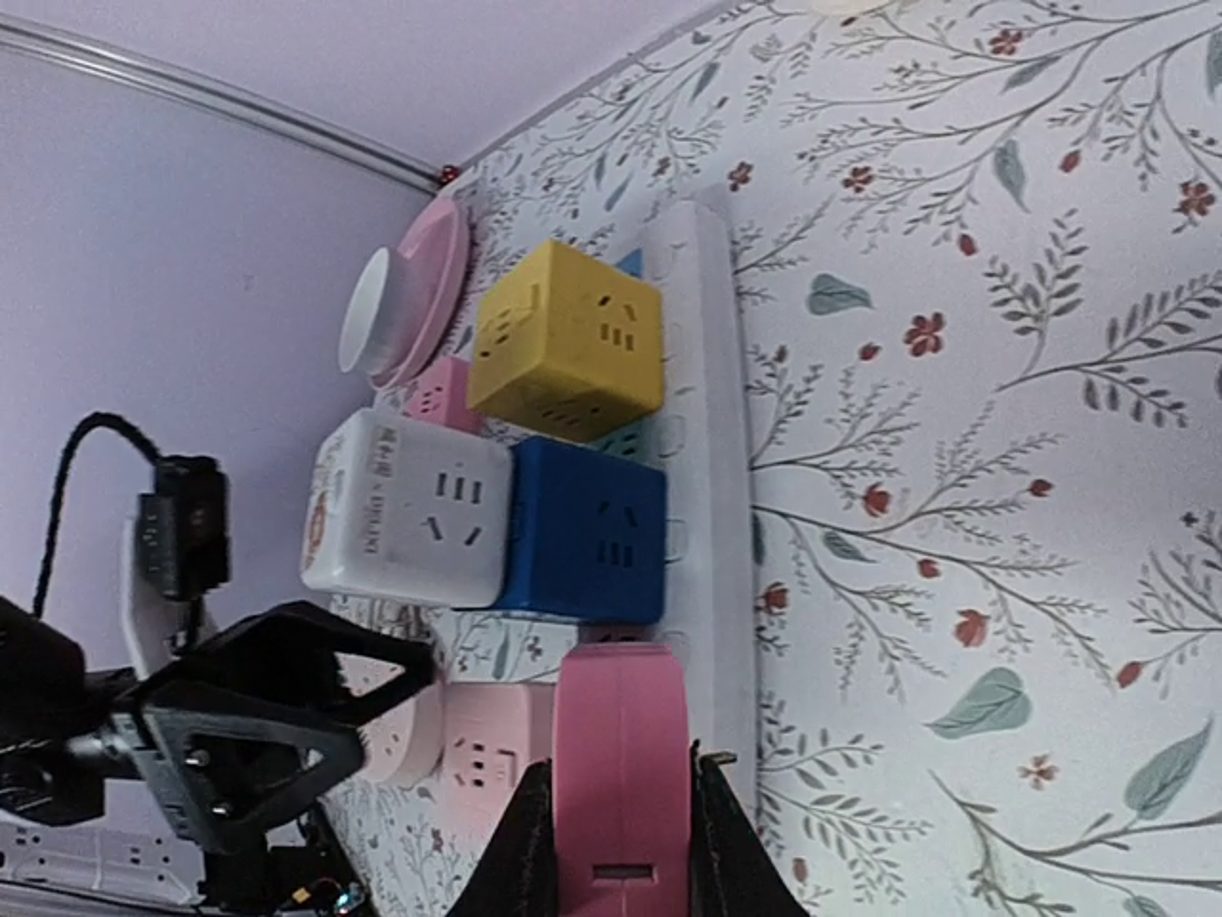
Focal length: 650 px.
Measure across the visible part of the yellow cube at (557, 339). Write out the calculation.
Physical size ≈ 8.3 cm
Edges: (479, 314), (661, 373)
Size in pixels = √((661 − 479)² + (373 − 314)²) = 191 px
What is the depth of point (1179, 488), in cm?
13.0
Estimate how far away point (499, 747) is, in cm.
19.4
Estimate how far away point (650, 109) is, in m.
0.379
